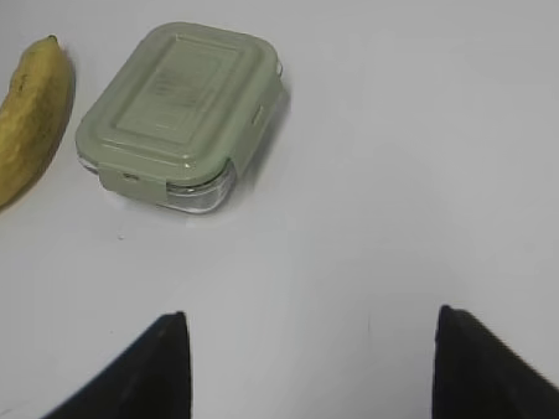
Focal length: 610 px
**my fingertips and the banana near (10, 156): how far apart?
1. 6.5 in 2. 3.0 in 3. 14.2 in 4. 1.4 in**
3

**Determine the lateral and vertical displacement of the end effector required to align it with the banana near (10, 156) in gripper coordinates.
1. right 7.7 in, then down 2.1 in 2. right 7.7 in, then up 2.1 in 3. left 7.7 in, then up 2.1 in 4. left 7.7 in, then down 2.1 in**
4

